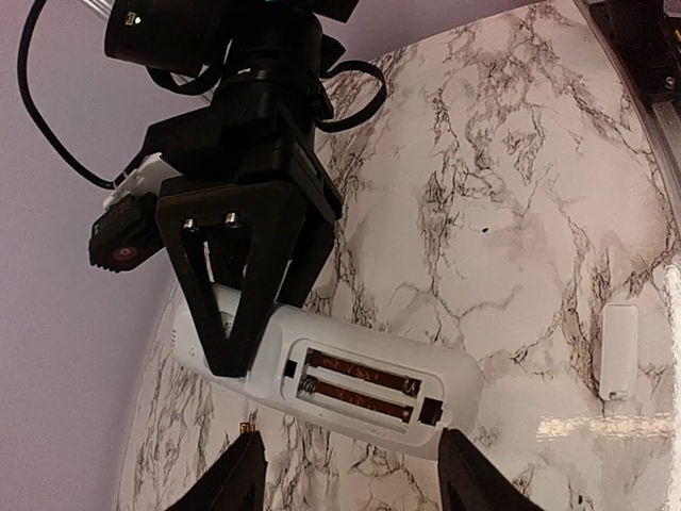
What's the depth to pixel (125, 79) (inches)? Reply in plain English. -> The scene depth at pixel (125, 79) is 22.4 inches.
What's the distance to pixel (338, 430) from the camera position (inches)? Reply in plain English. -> The distance between the lens and pixel (338, 430) is 5.0 inches.
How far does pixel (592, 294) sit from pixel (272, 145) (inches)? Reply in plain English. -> The real-world distance between pixel (272, 145) and pixel (592, 294) is approximately 8.9 inches.
